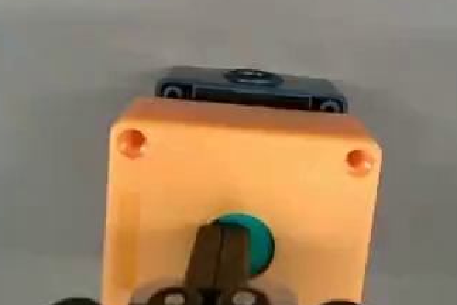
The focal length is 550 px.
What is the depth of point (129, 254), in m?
0.158
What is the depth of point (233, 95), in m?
0.197
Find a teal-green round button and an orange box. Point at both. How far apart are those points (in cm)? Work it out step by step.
Teal-green round button: pixel (260, 233), depth ≈ 16.0 cm
Orange box: pixel (191, 163), depth ≈ 15.4 cm
Gap across the image ≈ 2.9 cm
Depth gap = 16.0 - 15.4 = 0.6 cm
Distance = √(gap across the image² + depth gap²) = √(2.9² + 0.6²) = 3.0 cm
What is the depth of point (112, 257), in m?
0.158
